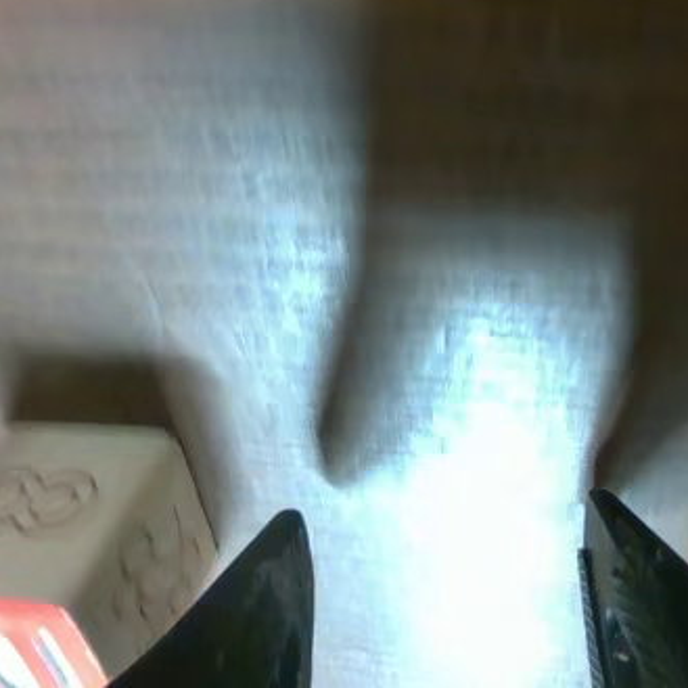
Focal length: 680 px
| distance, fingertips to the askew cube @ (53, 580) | 1.8 inches |
